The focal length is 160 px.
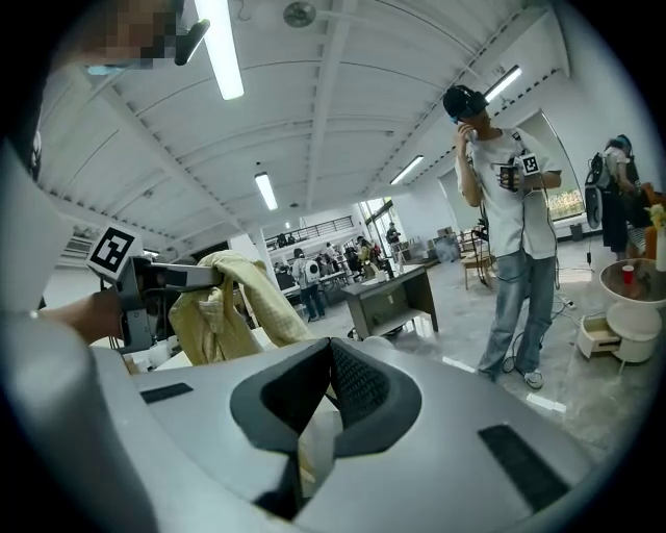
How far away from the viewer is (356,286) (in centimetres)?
152.1

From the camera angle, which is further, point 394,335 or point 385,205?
point 385,205

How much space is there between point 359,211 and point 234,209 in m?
3.327

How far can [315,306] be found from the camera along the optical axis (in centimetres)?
311.8

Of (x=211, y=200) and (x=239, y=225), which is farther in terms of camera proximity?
(x=239, y=225)

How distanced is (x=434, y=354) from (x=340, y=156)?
310.0cm

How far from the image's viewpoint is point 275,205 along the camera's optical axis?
2.834 meters

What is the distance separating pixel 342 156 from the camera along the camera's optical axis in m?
2.479

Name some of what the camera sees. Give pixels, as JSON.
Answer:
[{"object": "clothing", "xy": [224, 301]}]

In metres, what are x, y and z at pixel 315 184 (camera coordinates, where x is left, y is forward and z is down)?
(0.394, 3.158, -1.710)

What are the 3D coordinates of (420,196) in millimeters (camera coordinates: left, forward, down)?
(-2470, 3958, -1945)

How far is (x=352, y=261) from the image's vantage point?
406.3 cm

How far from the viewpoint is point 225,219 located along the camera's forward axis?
280.9 centimetres

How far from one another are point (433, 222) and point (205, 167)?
5049mm

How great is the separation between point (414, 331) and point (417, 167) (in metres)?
3.949

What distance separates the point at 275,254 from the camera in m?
4.231

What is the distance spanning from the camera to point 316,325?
282.3 centimetres

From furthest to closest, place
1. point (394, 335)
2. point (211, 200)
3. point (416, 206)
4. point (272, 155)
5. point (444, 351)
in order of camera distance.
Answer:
point (416, 206) > point (211, 200) > point (272, 155) > point (394, 335) > point (444, 351)
